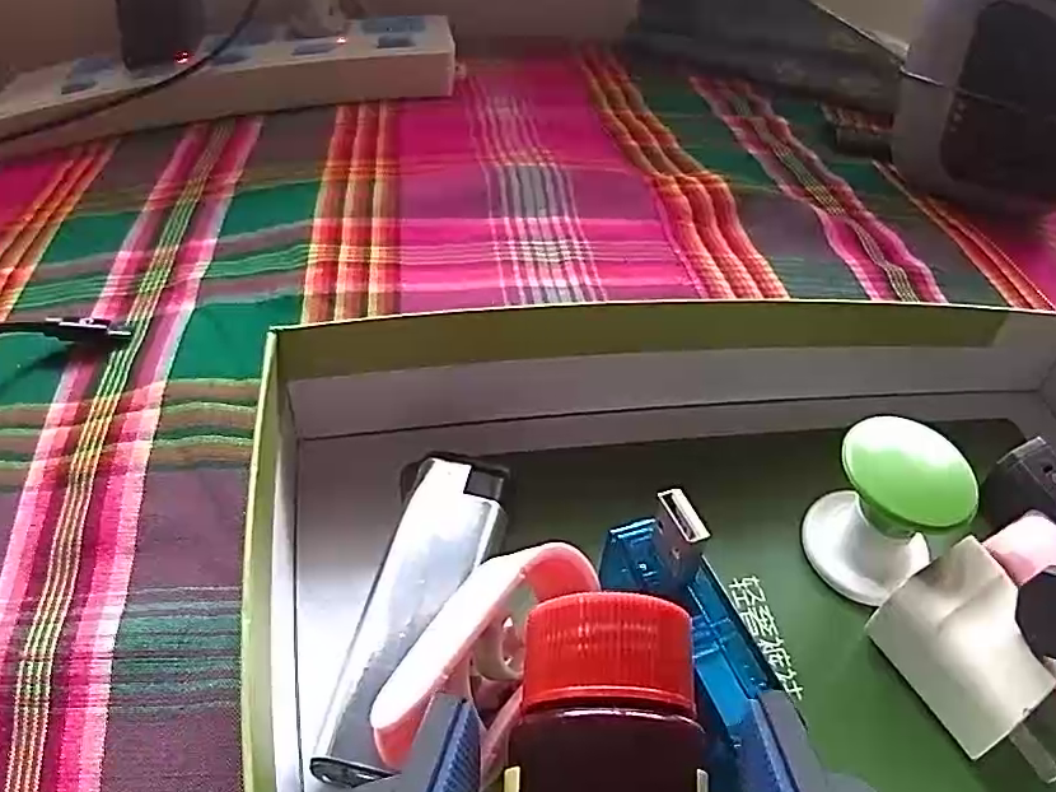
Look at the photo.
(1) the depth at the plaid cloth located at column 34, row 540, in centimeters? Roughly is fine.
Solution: approximately 16 cm
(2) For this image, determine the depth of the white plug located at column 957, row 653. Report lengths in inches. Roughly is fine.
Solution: approximately 6 in
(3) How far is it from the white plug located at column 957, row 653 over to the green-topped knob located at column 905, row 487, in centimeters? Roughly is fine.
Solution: approximately 4 cm
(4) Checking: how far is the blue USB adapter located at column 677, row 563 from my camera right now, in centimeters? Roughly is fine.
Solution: approximately 14 cm
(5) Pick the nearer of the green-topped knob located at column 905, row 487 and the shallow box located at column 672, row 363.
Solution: the green-topped knob
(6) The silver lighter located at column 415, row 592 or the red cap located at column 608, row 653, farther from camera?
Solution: the silver lighter
